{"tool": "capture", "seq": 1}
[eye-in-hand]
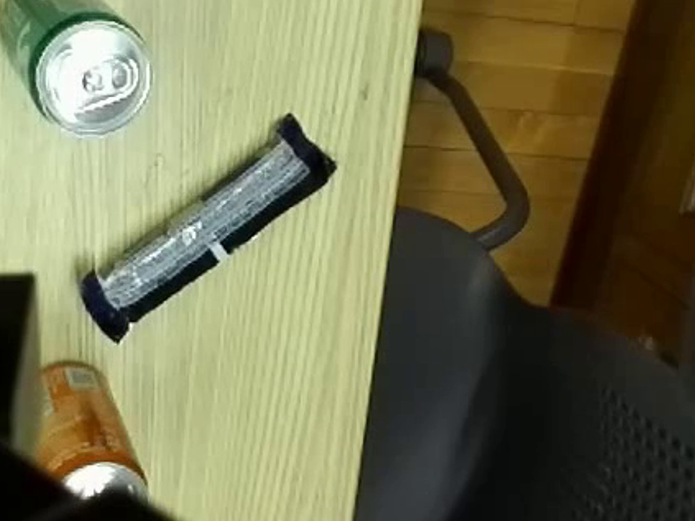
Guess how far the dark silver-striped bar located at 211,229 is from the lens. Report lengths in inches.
26.6 inches

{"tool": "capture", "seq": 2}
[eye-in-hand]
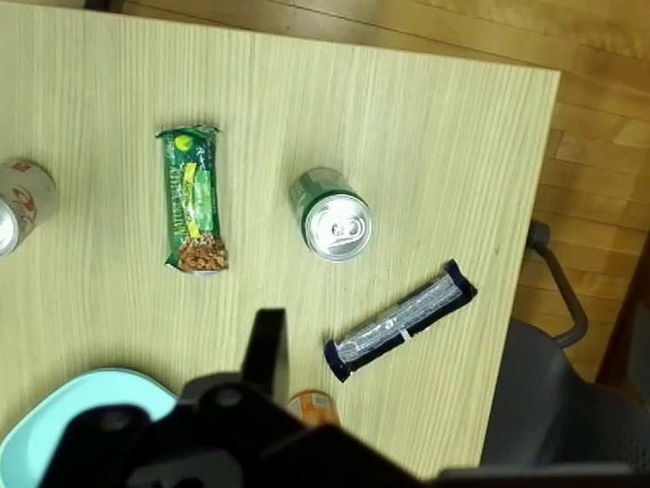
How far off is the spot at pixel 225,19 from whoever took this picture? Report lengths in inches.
43.9 inches

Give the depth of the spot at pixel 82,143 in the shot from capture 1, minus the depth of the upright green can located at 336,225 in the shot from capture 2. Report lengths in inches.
5.9 inches

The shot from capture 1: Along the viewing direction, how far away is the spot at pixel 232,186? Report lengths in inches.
26.5 inches

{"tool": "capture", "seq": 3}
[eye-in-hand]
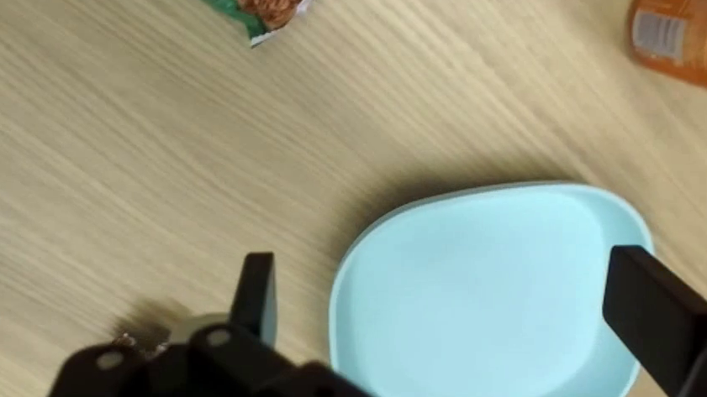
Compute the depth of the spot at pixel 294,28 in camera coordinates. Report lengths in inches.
11.7 inches

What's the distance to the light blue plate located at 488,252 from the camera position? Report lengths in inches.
14.4 inches

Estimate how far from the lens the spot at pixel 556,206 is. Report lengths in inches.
14.1 inches

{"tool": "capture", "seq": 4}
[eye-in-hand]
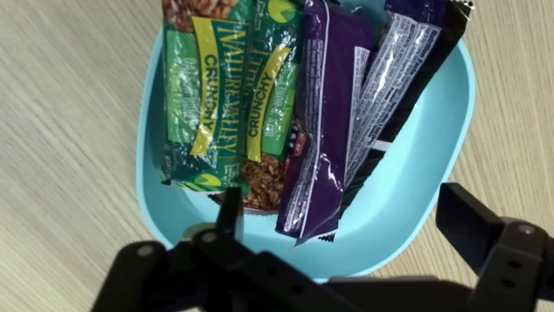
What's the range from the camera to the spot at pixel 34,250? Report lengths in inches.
9.6 inches

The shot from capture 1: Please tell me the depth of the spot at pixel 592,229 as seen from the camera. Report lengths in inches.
60.9 inches

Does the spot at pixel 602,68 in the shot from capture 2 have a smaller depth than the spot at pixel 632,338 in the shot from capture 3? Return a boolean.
false

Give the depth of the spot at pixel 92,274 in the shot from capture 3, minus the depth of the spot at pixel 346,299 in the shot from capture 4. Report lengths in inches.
9.9 inches

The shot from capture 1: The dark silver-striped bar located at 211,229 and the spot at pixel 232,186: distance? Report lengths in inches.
1.1 inches

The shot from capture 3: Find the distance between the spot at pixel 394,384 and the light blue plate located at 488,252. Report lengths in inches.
4.2 inches

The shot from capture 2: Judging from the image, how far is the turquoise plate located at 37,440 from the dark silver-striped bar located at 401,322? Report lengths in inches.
14.7 inches

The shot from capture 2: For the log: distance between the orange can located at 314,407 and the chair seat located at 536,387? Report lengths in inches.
19.7 inches

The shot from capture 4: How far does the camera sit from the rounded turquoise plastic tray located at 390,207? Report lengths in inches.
10.5 inches

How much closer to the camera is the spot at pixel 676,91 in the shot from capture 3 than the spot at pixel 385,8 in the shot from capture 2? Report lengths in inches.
31.4 inches

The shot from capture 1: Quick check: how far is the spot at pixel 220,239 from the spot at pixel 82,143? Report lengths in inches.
3.8 inches

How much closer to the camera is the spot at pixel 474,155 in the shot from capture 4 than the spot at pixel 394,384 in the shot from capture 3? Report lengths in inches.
5.2 inches

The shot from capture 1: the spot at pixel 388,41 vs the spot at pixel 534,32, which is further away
the spot at pixel 534,32

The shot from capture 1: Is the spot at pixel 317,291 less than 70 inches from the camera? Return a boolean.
true

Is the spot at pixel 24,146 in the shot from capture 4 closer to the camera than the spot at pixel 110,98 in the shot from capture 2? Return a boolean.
true

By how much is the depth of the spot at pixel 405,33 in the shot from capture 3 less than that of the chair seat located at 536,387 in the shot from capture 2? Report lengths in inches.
27.0 inches

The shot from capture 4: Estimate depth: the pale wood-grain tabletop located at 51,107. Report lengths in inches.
8.3 inches

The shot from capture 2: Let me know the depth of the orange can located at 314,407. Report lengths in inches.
24.9 inches

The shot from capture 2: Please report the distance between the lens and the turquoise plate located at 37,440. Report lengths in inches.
24.6 inches

